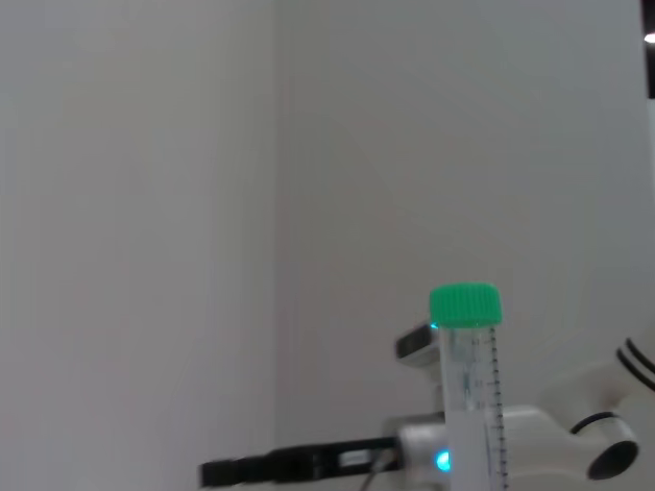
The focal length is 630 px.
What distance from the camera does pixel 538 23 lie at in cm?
91.9

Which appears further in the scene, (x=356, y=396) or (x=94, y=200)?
(x=356, y=396)

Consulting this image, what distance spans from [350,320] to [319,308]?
0.052m

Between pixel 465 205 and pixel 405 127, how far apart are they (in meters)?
0.148

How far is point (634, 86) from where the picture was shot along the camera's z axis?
35.15 inches

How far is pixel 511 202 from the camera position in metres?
0.907

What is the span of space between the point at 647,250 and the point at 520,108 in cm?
25.8

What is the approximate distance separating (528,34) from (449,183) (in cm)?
23.8

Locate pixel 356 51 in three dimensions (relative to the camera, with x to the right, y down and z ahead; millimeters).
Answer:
(44, -297, 978)

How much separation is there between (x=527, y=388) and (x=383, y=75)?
0.499 m

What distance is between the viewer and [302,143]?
99.1 cm

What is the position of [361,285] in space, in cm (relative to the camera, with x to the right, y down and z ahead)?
(5.1, 6.0, 95.3)

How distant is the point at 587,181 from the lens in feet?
2.909

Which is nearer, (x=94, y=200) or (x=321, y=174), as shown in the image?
(x=94, y=200)

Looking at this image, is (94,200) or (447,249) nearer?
(94,200)

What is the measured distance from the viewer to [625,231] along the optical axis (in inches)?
34.34

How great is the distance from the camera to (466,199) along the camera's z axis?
0.923 metres

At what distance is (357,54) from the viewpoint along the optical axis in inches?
38.46

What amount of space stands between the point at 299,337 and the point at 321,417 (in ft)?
0.405

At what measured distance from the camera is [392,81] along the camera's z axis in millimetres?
960

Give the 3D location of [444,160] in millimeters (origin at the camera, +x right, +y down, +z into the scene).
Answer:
(172, -125, 934)
